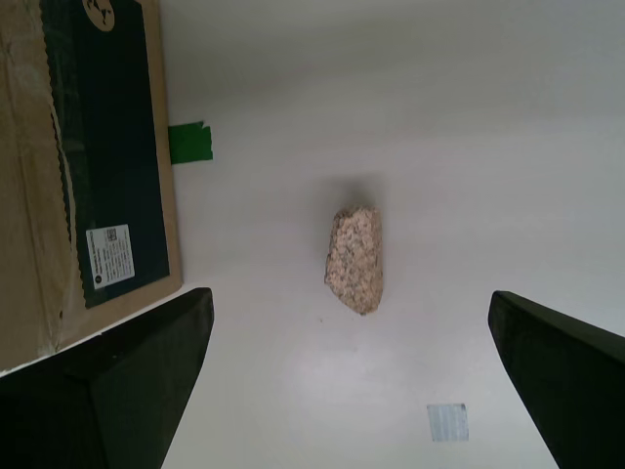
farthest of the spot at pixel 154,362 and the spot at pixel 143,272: The spot at pixel 143,272
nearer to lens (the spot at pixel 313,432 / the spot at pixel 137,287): The spot at pixel 137,287
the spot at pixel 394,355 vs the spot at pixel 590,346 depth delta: 0.184 m
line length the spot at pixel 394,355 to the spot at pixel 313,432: 0.085 m
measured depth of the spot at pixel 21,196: 0.162 m
